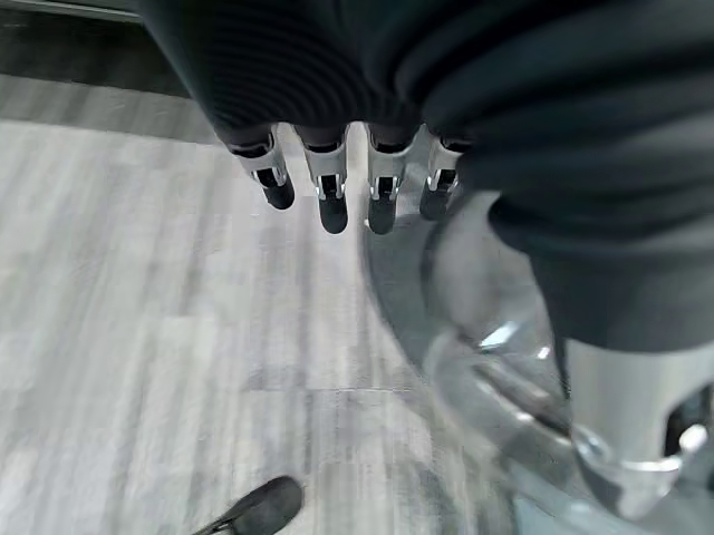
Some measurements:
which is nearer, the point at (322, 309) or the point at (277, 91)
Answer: point at (277, 91)
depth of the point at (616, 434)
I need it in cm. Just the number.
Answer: 7.8
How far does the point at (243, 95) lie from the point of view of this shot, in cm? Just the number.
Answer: 7.3
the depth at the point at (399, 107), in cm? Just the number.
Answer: 7.5
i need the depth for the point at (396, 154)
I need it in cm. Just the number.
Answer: 11.7
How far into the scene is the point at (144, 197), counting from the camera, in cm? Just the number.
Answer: 62.9
